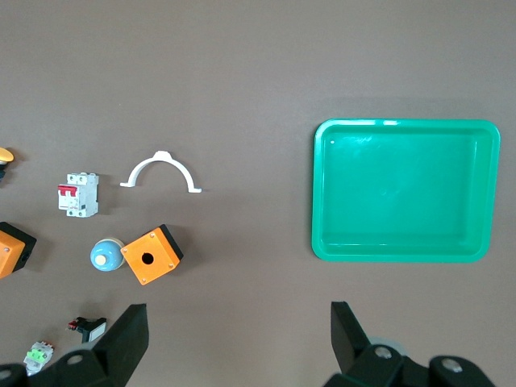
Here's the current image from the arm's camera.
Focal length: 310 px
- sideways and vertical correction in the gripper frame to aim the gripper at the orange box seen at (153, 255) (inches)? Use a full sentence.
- The alignment correction needed for the orange box seen at (153, 255) in the gripper frame is 7 in left and 4 in down.
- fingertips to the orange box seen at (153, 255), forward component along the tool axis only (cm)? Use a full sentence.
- Along the tool axis, the orange box seen at (153, 255) sits beyond the tool tip by 38 cm.
